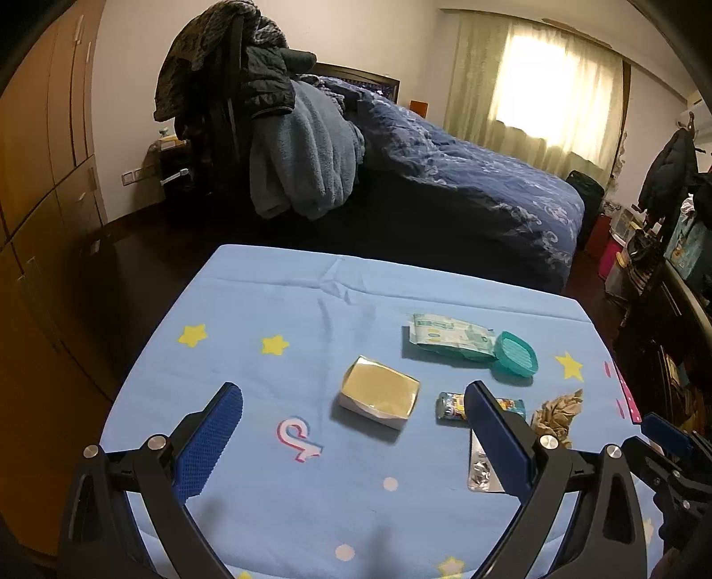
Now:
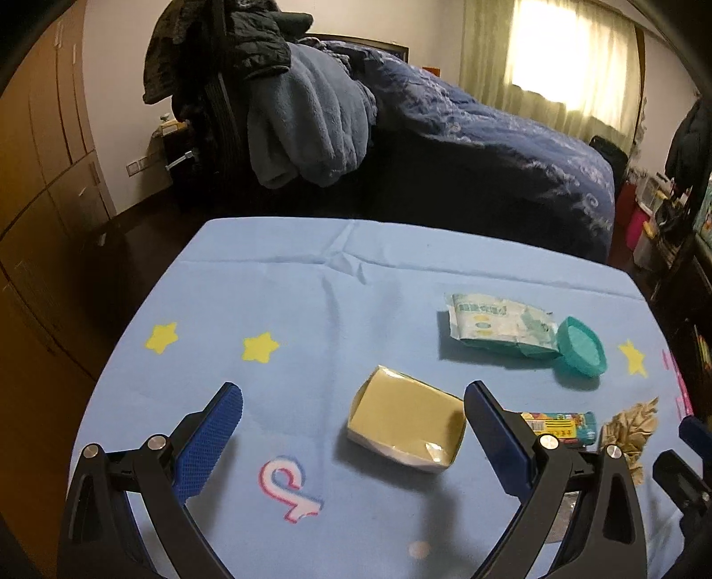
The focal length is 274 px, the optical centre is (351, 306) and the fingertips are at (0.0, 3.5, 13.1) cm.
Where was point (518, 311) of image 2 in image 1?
[462, 327]
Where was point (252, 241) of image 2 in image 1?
[260, 267]
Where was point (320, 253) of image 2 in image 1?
[316, 280]
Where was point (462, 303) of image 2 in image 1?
[420, 320]
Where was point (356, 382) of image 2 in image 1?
[344, 367]
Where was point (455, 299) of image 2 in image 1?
[415, 317]
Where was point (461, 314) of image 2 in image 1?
[418, 327]
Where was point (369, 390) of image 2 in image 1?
[354, 371]
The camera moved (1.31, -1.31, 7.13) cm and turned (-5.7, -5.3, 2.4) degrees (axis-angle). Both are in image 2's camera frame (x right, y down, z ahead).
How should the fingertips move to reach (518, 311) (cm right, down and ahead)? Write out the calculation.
Same point in image 1: (462, 327)
Lens distortion: too large to triangulate
Depth ≈ 16.6 cm
Right of the camera ≈ 11.7 cm
Down from the camera ≈ 0.4 cm
From the fingertips = (right, down, depth) − fingertips = (11.7, 0.4, 16.6) − (0.0, 3.5, 13.1) = (11.7, -3.1, 3.5) cm
Between the fingers? no
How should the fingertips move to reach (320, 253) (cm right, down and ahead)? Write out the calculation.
Same point in image 1: (316, 280)
Lens distortion: small
With the camera's turn undone = (316, 280) rotated by (5.7, 5.3, -2.4) degrees = (340, 253)
Shift in x = 340 − 320 = 20 px
Pixels from centre = 340 − 351 = -11 px
Depth = (focal length × move right − pixels from centre × move ahead) / shift = (274 × 1.31 − (-11) × 7.13) / 20 = (358.94 − (-78.43)) / 20 = 437.37 / 20 = 21.9 cm
Right of the camera = (x − centre x) × depth / focal length = (320 − 351) × 21.9 / 274 = -2.5 cm
Down from the camera = (y − centre y) × depth / focal length = (253 − 306) × 21.9 / 274 = -4.2 cm
From the fingertips = (right, down, depth) − fingertips = (-2.5, -4.2, 21.9) − (0.0, 3.5, 13.1) = (-2.5, -7.7, 8.8) cm
Between the fingers? no
